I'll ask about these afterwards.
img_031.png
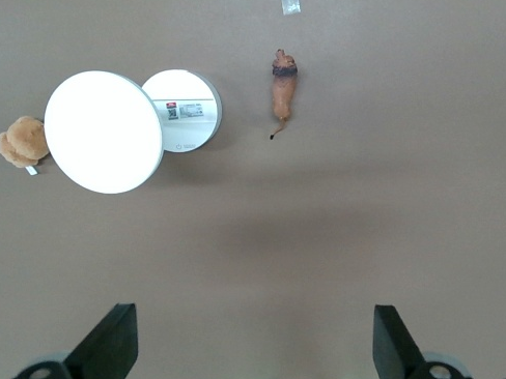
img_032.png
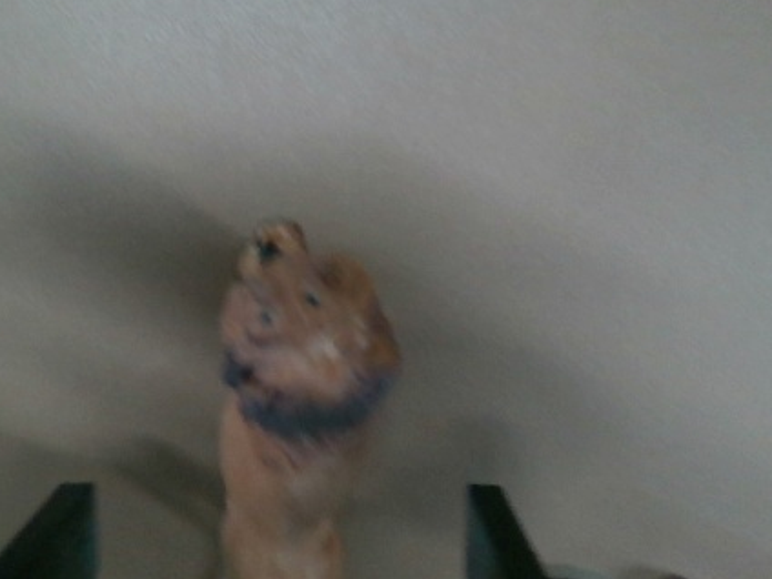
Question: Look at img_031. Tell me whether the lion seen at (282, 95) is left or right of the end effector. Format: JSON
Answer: {"value": "right"}

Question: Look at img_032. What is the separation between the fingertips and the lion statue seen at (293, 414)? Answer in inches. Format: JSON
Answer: {"value_in": 1.8}

